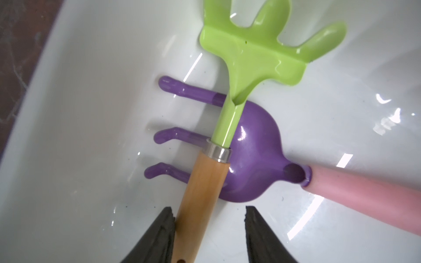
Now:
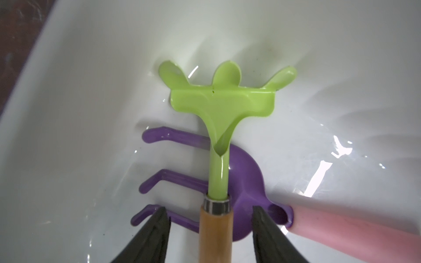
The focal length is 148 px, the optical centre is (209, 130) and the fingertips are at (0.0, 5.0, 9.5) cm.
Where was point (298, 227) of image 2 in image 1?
[317, 183]
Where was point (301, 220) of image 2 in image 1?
[320, 176]
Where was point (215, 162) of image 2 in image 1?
[228, 110]
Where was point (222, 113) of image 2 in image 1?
[248, 67]
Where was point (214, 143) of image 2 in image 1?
[232, 93]
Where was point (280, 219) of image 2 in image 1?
[297, 177]
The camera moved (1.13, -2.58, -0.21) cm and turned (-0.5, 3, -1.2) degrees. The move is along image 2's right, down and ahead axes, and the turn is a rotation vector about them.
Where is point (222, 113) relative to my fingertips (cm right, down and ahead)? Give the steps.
Match in image 1: (248, 67)
Lens distortion: small
Without the rotation = (248, 67) rotated by (0.5, -3, 1.2) degrees = (241, 67)
Parallax in y = 67 - 113 = -46 px
Pixels from centre = 67 - 130 = -63 px
Depth = (focal length × move down - pixels from centre × move ahead) / parallax = (148 × (-2.58) - (-63) × (-0.21)) / (-46) = (-381.84 - 13.23) / (-46) = -395.07 / (-46) = 8.6 cm
Right of the camera = (x - centre x) × depth / focal length = (222 - 209) × 8.6 / 148 = 0.8 cm
Down from the camera = (y - centre y) × depth / focal length = (113 - 130) × 8.6 / 148 = -1.0 cm
Offset = (right, down, depth) - fingertips = (0.8, -1.0, 8.6) - (0.0, 5.0, 9.5) = (0.8, -6.0, -0.9) cm
Would closing now pinch that exact spot? no
